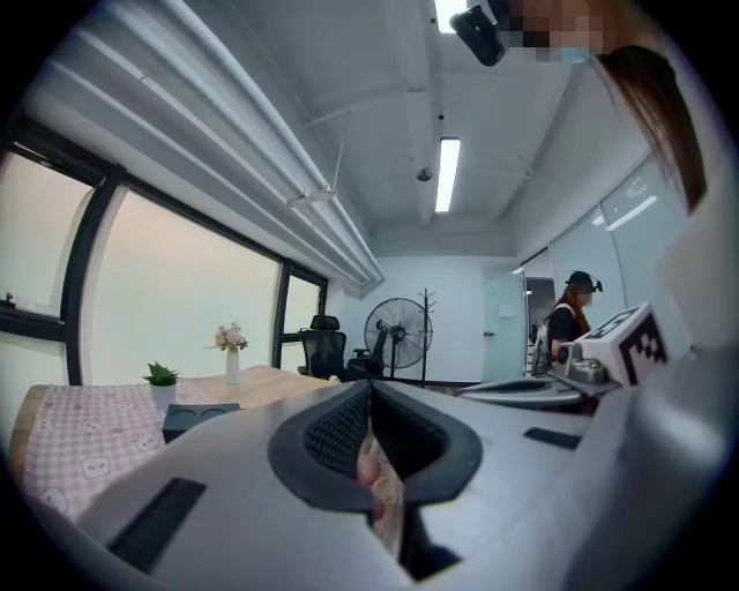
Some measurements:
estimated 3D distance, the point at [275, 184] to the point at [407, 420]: 1417 mm.
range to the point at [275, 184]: 1006 mm.
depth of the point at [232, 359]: 768 mm.
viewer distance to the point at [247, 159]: 761 mm.
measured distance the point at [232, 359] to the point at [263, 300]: 1008 mm.
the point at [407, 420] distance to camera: 69 mm.
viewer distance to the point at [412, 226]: 3660 mm.
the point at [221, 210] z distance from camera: 924 mm.
